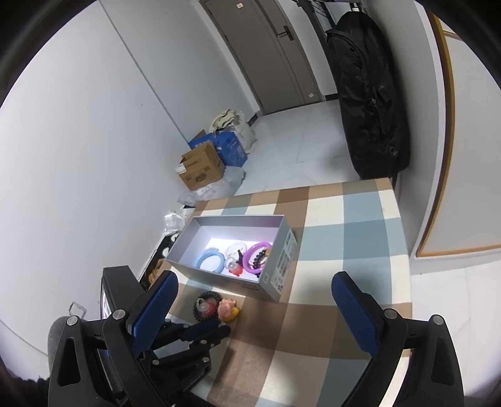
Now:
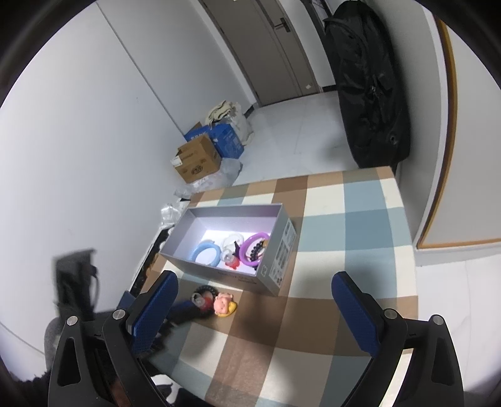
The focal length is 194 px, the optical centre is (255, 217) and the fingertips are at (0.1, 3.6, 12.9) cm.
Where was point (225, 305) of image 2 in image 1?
[228, 310]
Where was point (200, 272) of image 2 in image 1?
[205, 279]
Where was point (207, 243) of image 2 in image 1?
[211, 251]
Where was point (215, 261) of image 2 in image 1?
[219, 268]
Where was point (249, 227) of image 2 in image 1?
[252, 236]
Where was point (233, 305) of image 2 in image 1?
[236, 310]
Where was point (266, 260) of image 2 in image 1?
[268, 268]
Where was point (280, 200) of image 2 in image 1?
[282, 211]
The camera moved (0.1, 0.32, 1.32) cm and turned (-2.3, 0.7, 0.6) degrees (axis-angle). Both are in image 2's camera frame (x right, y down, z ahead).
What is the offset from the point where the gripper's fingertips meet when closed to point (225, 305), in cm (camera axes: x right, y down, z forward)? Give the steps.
Same point in image 1: (228, 310)
Lens distortion: small
Without the rotation = (228, 310) rotated by (2.3, -0.7, -0.6) degrees = (227, 301)
Disparity in y = 301 - 305 = -4 px, too small to triangulate
Depth ≈ 21.2 cm
Right of the camera ≈ -3.6 cm
Down from the camera ≈ 10.4 cm
From the fingertips = (right, down, depth) - fingertips = (-3.6, 10.4, 21.2) - (0.1, 3.6, 12.9) = (-3.7, 6.8, 8.3) cm
If I closed now, would that point be between the fingertips? no
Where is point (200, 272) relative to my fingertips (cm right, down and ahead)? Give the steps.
Same point in image 1: (205, 279)
Lens distortion: small
Without the rotation = (205, 279) rotated by (2.3, -0.7, -0.6) degrees = (204, 271)
Disparity in x = 204 - 200 = 4 px, too small to triangulate
Depth ≈ 24.2 cm
Right of the camera ≈ -7.3 cm
Down from the camera ≈ 7.3 cm
From the fingertips = (right, down, depth) - fingertips = (-7.3, 7.3, 24.2) - (0.1, 3.6, 12.9) = (-7.4, 3.7, 11.3) cm
If I closed now, would that point be between the fingertips? no
